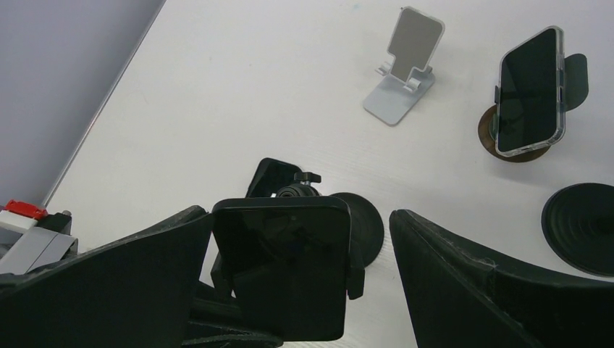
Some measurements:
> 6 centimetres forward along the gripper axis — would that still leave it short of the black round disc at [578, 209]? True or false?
True.
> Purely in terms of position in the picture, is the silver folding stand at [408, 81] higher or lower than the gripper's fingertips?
Higher.
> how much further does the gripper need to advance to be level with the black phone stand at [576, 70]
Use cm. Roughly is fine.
About 21 centimetres.
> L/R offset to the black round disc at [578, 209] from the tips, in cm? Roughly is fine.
34 centimetres to the right.
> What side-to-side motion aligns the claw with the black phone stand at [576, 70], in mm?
292 millimetres to the right.
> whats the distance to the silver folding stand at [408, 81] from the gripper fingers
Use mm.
About 371 millimetres.
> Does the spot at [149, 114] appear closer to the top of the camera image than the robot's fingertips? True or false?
True.
